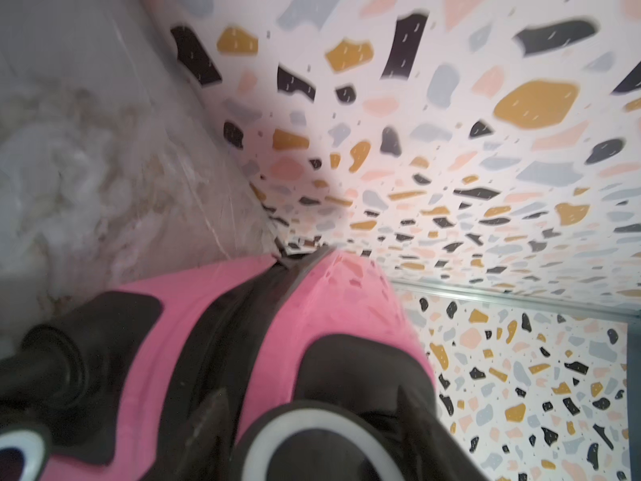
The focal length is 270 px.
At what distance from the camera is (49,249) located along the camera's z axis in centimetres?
15.5

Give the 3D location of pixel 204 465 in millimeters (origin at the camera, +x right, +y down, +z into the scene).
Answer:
(-27, 49, 60)

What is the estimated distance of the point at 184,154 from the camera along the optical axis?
26.1 cm

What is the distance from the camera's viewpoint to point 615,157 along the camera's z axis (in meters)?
0.286

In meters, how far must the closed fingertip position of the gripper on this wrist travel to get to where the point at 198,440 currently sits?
0.041

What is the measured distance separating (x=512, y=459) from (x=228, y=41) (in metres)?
0.995

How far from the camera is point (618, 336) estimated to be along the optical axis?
71.9 cm

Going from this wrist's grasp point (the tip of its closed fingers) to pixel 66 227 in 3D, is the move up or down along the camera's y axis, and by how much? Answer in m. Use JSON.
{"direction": "up", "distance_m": 0.061}

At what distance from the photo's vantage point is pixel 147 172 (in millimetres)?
220

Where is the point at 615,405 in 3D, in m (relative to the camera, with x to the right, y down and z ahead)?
(0.744, 0.387, 0.684)

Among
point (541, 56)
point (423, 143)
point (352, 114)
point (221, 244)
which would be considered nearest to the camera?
point (541, 56)

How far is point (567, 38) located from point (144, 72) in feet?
1.014

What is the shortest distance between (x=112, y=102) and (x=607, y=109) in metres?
0.394

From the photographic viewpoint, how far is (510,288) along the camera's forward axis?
0.729 metres

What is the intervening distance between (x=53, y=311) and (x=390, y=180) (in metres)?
0.358

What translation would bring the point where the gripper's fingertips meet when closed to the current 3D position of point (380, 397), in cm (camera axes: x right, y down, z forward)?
(2.8, 1.0, 2.3)

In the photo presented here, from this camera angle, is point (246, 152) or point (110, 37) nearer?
point (110, 37)

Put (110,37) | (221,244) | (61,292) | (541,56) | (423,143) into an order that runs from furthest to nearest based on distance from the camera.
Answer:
(221,244) → (423,143) → (541,56) → (110,37) → (61,292)

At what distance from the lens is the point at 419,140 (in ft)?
0.994

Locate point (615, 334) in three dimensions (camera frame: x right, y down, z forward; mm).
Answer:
(776, 231, 721)

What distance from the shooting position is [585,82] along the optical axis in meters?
0.222

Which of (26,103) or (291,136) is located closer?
(26,103)

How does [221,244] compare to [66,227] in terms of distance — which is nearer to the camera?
[66,227]

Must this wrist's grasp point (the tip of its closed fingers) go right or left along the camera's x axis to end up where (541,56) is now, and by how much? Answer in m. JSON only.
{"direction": "right", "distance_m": 0.166}

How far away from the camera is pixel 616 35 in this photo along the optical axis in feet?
0.624

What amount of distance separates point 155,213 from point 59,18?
124 millimetres

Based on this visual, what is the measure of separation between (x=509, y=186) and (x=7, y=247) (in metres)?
0.464
